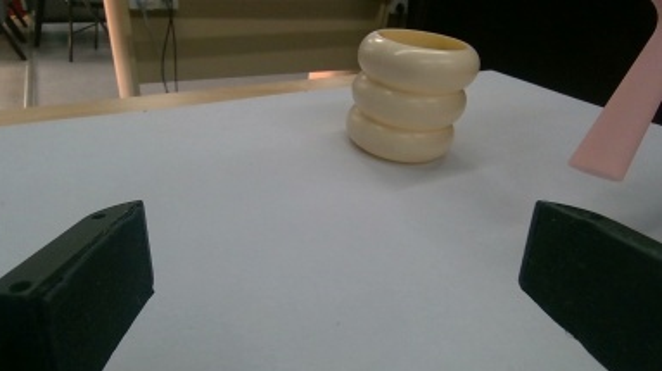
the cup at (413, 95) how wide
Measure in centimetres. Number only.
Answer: 9.9
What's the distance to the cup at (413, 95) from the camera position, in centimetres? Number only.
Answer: 31.1
